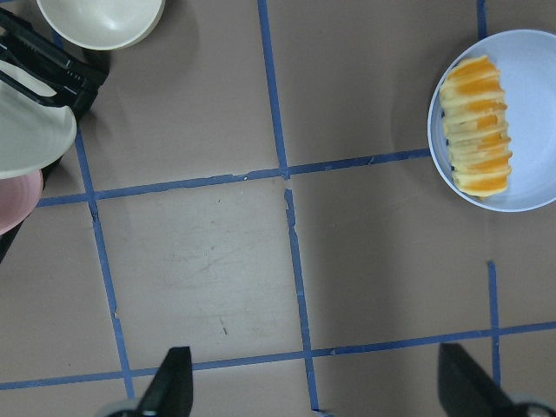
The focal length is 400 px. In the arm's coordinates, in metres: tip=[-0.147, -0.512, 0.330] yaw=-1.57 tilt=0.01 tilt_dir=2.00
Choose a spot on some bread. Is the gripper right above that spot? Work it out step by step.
Bread: pixel (472, 93)
Spot straight below the gripper: (295, 224)
Error right in the image ~ 0.185 m
Error up in the image ~ 0.143 m
Image right, in the arm's axes = (cos(yaw), sin(yaw)) = (cos(-1.57), sin(-1.57)) = (0.001, -1.000)
Image up, in the arm's axes = (-sin(yaw), cos(yaw)) = (1.000, 0.001)
Move = error right * image right + error up * image up = 0.185 * (0.001, -1.000) + 0.143 * (1.000, 0.001) = (0.143, -0.185) m
New position = tip + move = (-0.147, -0.512) + (0.143, -0.185) = (-0.004, -0.697) m
Distance to move = sqrt(0.143**2 + (-0.185)**2) = 0.234 m
Lined up (within 0.02 m)? 0.234 >= 0.02, so no
